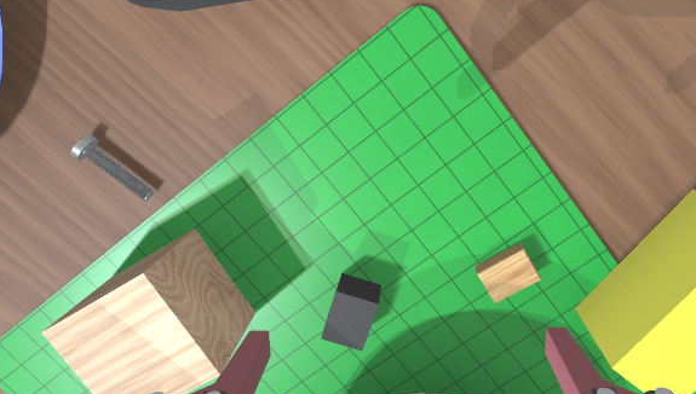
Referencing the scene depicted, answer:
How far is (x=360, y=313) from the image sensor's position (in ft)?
0.99

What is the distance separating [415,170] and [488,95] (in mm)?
58

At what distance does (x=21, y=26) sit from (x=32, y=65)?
0.02 m

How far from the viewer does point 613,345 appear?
0.26 meters

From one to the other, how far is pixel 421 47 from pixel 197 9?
12.1 centimetres

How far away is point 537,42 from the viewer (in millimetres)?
276

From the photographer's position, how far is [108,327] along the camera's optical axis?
10.83 inches

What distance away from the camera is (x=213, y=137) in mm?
311

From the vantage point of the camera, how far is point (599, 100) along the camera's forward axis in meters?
0.28

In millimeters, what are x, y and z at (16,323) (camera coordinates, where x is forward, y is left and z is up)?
(360, 207, -79)

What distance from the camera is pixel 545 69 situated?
27.9cm

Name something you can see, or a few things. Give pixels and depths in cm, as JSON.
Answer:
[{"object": "block", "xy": [351, 312], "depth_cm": 30.2}, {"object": "bolt", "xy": [109, 166], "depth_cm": 31.2}, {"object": "cube", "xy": [154, 327], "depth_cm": 27.2}]

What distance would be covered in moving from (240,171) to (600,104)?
204 mm

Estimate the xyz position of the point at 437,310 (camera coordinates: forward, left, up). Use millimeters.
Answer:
(323, -55, -69)

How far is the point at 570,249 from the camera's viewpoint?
0.30 m
